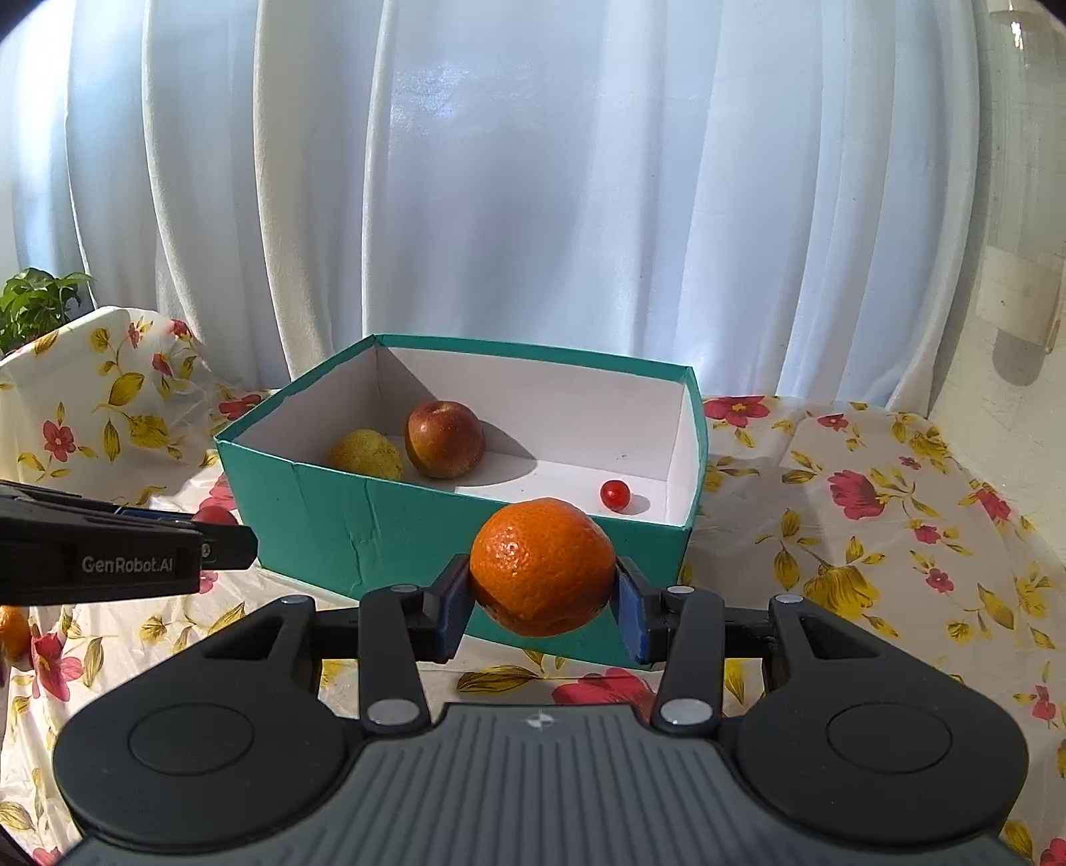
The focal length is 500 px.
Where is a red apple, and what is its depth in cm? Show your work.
Pixel: (446, 437)
Edges: (405, 439), (484, 439)
Size in pixels = 484 − 405 = 79 px
Actual size ≈ 6.7 cm
Distance from the camera = focal length × actual size ÷ size in pixels = 500 × 6.7 ÷ 79 = 42.4 cm
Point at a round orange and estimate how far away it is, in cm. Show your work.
Pixel: (541, 563)
Edges: (472, 580), (614, 555)
Size in pixels = √((614 − 472)² + (580 − 555)²) = 144 px
Actual size ≈ 3.7 cm
Distance from the camera = focal length × actual size ÷ size in pixels = 500 × 3.7 ÷ 144 = 12.8 cm
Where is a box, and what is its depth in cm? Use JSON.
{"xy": [567, 419], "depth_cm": 42.8}
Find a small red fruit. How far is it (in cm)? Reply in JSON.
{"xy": [612, 494], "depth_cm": 38.8}
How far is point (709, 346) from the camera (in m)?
0.54
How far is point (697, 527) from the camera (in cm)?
37.4
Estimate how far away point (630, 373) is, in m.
0.39
